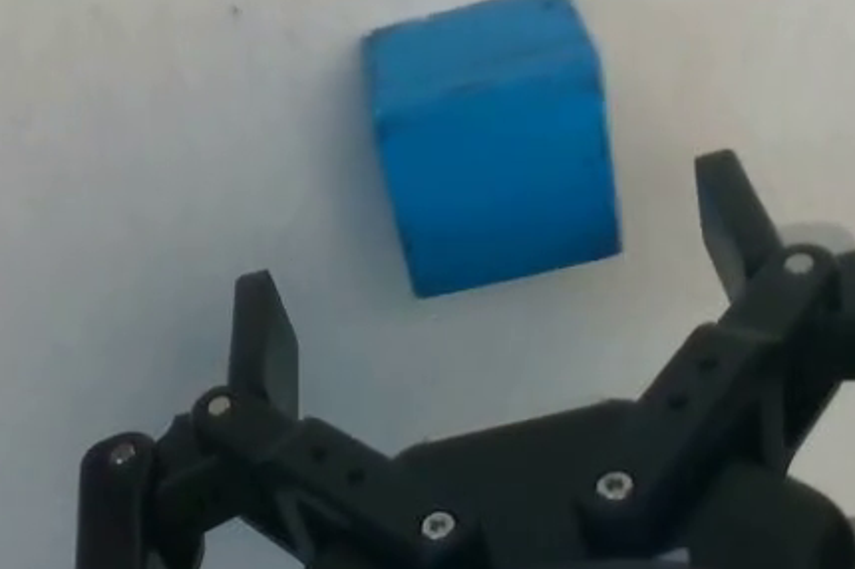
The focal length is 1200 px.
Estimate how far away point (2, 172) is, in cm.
31.8
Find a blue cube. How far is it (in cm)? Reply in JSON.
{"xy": [494, 138], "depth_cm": 26.1}
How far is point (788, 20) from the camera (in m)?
0.300
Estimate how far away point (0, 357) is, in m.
0.353
